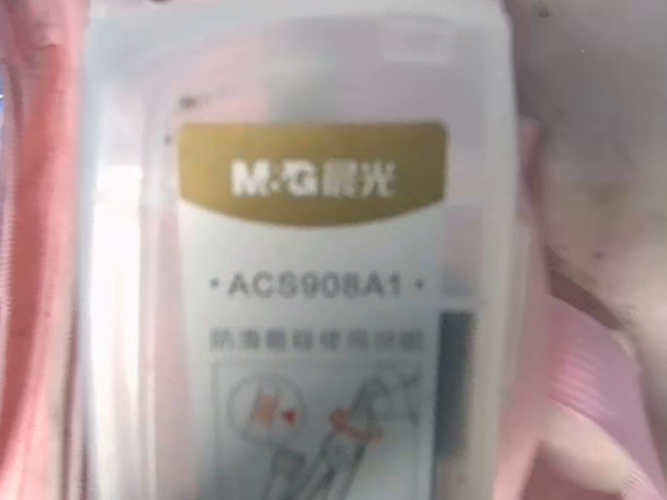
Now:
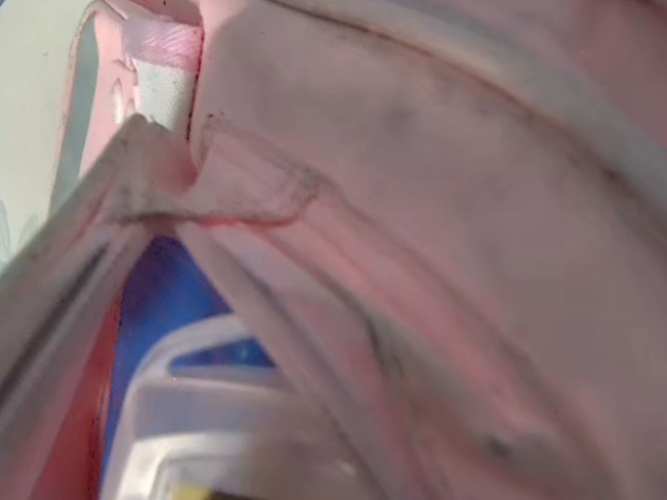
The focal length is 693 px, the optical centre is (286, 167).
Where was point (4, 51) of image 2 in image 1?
out of view
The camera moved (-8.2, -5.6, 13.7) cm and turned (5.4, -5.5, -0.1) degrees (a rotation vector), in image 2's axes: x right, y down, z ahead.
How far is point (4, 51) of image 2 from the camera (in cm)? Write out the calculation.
Same point in image 1: out of view, so can't triangulate
Depth ≈ 61.1 cm
